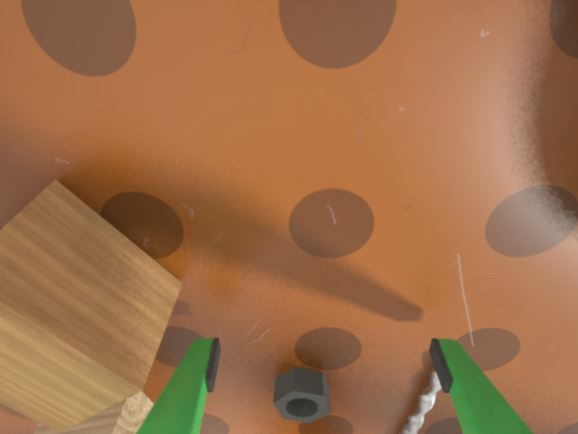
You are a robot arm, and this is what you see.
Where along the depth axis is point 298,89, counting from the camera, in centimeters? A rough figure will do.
9 centimeters
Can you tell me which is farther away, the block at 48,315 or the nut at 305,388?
the nut
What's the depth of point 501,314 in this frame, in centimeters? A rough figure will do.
13 centimeters
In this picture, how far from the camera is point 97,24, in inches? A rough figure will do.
3 inches
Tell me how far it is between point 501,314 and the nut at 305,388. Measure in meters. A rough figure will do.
0.07 meters
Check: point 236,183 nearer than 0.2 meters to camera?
yes
